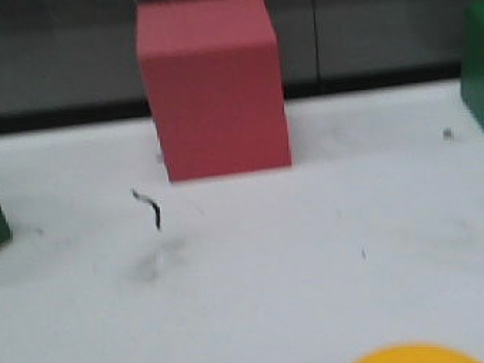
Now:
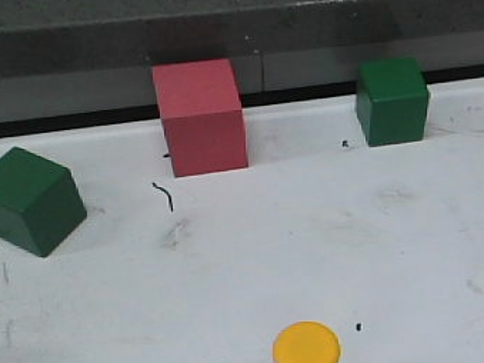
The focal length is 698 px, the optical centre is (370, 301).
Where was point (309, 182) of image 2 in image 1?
[393, 183]
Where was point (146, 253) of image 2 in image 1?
[100, 291]
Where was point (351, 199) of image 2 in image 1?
[469, 204]
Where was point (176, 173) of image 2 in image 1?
[172, 176]
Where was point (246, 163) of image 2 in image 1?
[288, 160]
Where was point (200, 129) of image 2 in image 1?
[209, 85]
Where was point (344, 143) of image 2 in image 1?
[447, 132]
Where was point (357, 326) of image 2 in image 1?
out of view
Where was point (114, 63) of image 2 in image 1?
[84, 12]
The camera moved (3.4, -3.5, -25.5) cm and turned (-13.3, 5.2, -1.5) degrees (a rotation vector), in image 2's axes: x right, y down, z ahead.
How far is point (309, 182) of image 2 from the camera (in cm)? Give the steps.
Same point in image 1: (393, 183)
Lens distortion: small
Corrected for the turn = (393, 183) rotated by (13.3, -5.2, 1.5) degrees = (334, 6)
Disparity in y = 6 - 182 = -176 px
Pixels from centre = 6 - 301 = -295 px
Depth = (focal length × move down - pixels from centre × move ahead) / disparity = (698 × (-3.5) - (-295) × (-25.5)) / (-176) = (-2443 - 7522.5) / (-176) = -9965.5 / (-176) = 56.6 cm
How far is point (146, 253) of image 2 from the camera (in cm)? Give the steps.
Same point in image 1: (100, 291)
Lens distortion: small
Corrected for the turn = (100, 291) rotated by (13.3, -5.2, 1.5) degrees = (16, 113)
Disparity in y = 113 - 253 = -140 px
Pixels from centre = 113 - 301 = -188 px
Depth = (focal length × move down - pixels from centre × move ahead) / disparity = (698 × (-3.5) - (-188) × (-25.5)) / (-140) = (-2443 - 4794) / (-140) = -7237 / (-140) = 51.7 cm
